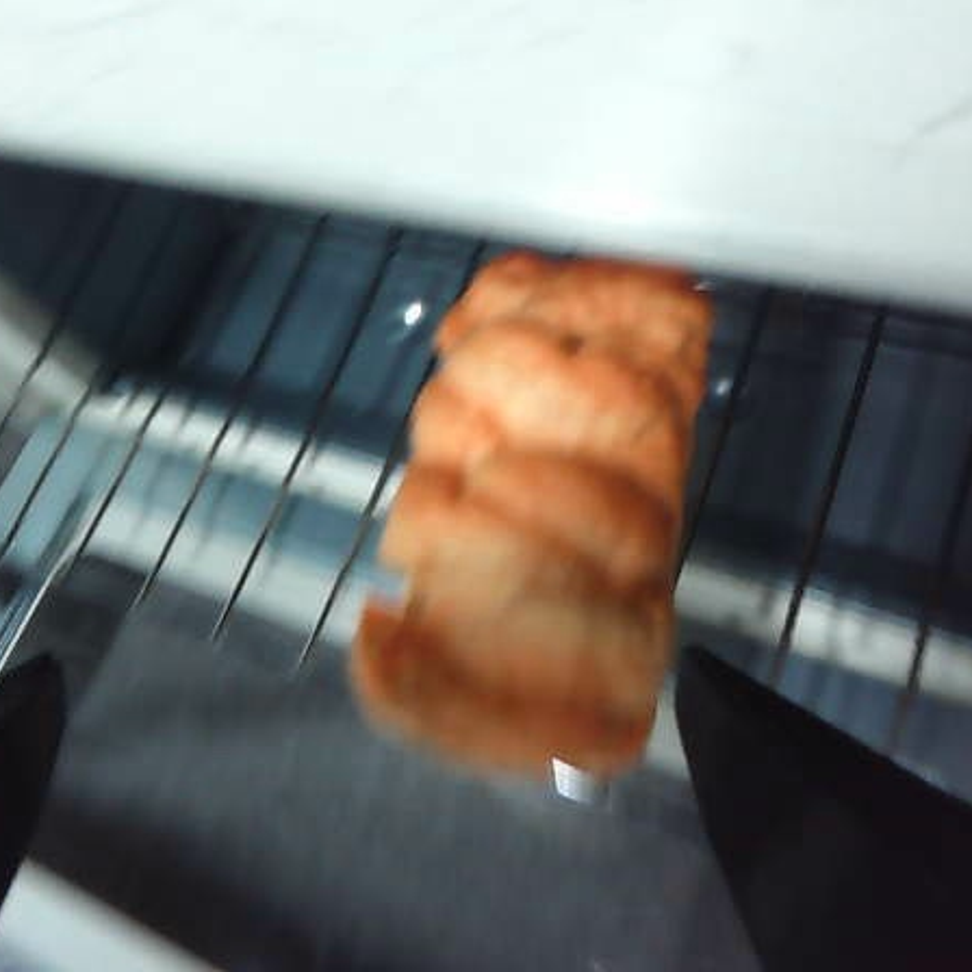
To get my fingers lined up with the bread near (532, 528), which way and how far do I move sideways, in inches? 1.1 in to the right.
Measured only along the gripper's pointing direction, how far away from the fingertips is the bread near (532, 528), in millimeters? Roughly 45 mm.
